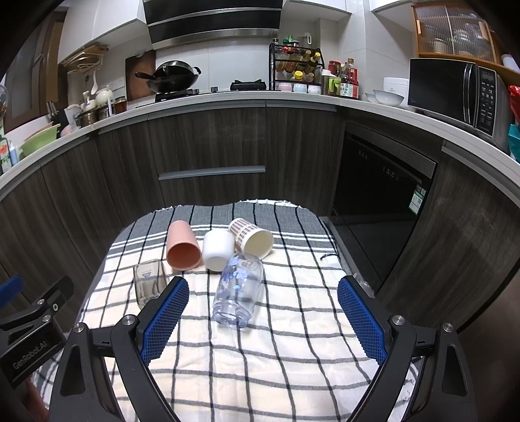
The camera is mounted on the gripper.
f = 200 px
The Euclidean distance from the white cup at pixel [219, 242] to the checked cloth at pixel [298, 362] measures 0.259m.
The real width of the white cup at pixel [219, 242] is roughly 0.063m.
From the lens, the patterned paper cup at pixel [255, 241] is about 0.398m away.
The checked cloth at pixel [298, 362] is at a depth of 0.244m.
